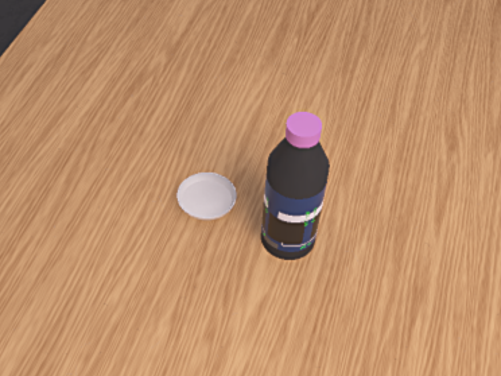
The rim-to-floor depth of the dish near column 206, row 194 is 0.8 centimetres.
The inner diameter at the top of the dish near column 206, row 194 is 6.0 centimetres.
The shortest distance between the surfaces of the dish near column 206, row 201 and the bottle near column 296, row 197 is 3.7 centimetres.
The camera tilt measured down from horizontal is 50°.
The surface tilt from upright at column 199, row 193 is 90°.
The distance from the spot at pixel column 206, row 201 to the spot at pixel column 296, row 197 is 14.7 centimetres.
